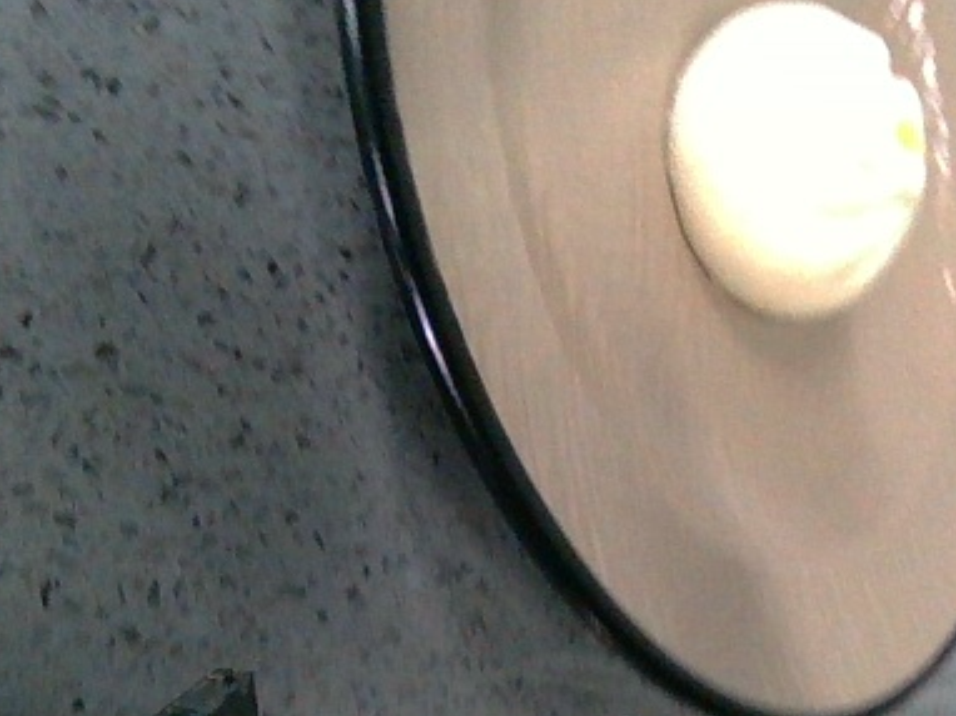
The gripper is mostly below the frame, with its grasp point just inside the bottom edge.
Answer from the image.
fingertip move to the white bun = Right by 32 mm, up by 31 mm, forward by 100 mm
